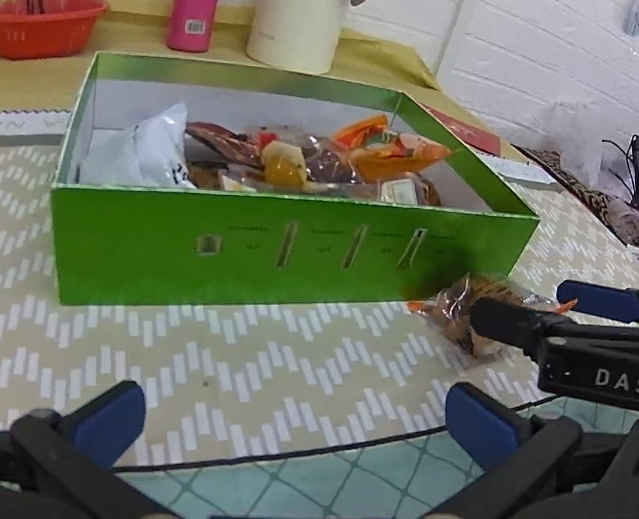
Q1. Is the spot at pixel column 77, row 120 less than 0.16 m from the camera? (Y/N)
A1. N

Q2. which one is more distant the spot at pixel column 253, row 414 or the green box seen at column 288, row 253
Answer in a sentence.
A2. Seen from the camera, of the spot at pixel column 253, row 414 and the green box seen at column 288, row 253 the further one is the green box seen at column 288, row 253.

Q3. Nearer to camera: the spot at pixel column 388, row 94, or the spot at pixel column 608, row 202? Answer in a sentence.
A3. For the spot at pixel column 388, row 94 versus the spot at pixel column 608, row 202, closer to the camera is the spot at pixel column 388, row 94.

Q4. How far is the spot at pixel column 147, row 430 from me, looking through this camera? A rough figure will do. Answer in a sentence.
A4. From the viewpoint of this photo, the spot at pixel column 147, row 430 is 0.18 m away.

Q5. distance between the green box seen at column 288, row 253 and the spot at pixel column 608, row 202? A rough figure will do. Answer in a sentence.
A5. A string stretched from the green box seen at column 288, row 253 to the spot at pixel column 608, row 202 would measure 0.90 m.

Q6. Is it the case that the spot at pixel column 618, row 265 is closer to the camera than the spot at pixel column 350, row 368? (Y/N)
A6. N

